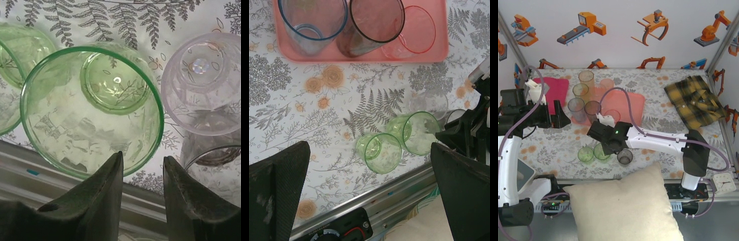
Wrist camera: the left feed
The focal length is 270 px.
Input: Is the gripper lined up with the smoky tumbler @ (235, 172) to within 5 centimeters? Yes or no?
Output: No
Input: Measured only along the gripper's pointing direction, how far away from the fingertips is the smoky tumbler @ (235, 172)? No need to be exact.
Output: That'd be 5 centimeters.
